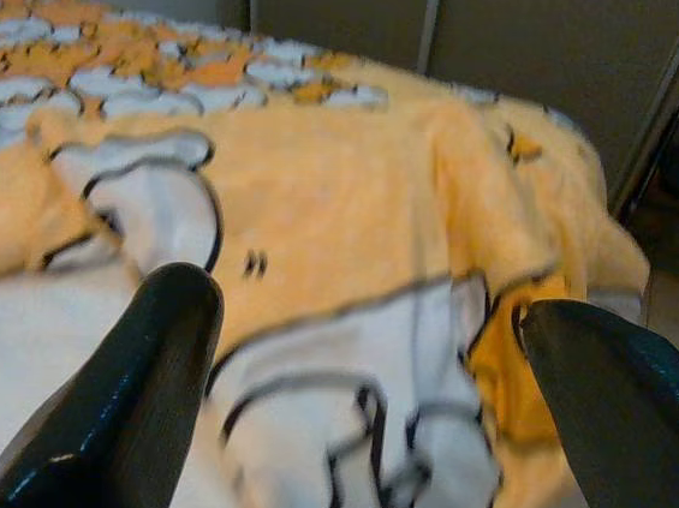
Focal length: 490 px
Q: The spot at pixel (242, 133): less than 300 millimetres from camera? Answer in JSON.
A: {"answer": false}
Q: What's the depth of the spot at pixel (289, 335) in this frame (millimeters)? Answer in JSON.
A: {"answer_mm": 279}
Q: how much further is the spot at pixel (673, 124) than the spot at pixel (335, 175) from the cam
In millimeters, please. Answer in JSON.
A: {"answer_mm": 834}
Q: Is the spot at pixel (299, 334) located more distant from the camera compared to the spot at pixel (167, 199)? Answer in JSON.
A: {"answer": false}
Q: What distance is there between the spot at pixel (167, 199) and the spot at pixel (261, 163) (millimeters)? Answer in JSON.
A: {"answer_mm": 77}
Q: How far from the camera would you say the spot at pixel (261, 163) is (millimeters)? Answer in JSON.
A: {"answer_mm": 380}
